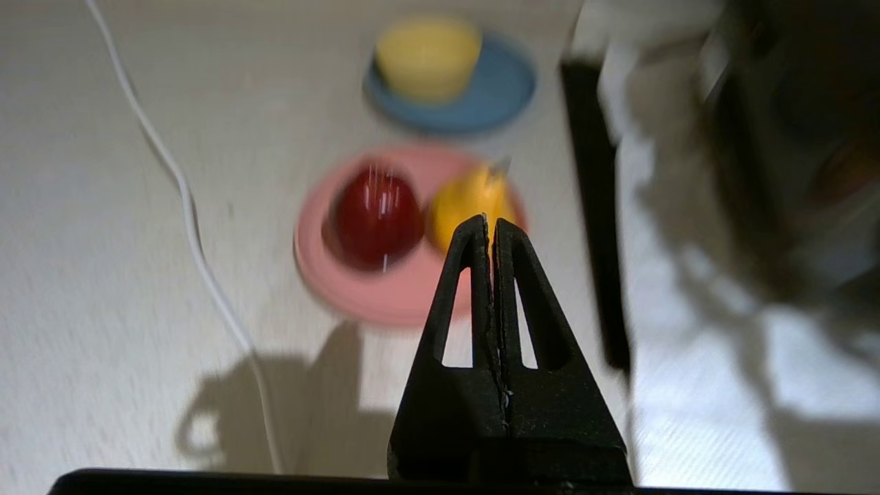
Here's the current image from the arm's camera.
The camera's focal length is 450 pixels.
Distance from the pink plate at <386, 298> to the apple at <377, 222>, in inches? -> About 2.9 in
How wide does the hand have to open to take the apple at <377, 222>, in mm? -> About 72 mm
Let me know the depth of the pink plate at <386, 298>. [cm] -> About 37.4 cm
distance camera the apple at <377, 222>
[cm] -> About 32.9 cm
